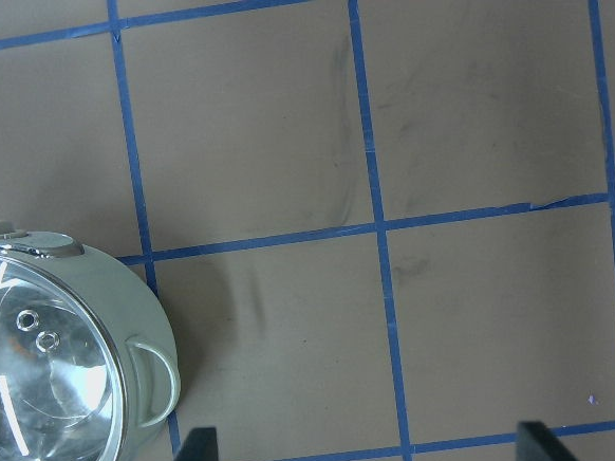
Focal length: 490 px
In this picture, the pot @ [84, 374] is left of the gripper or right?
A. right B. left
B
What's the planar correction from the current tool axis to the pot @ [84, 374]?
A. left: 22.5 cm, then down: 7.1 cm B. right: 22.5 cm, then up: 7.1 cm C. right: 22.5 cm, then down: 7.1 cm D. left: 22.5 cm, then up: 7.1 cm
A
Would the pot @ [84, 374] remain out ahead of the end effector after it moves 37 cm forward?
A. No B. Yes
A
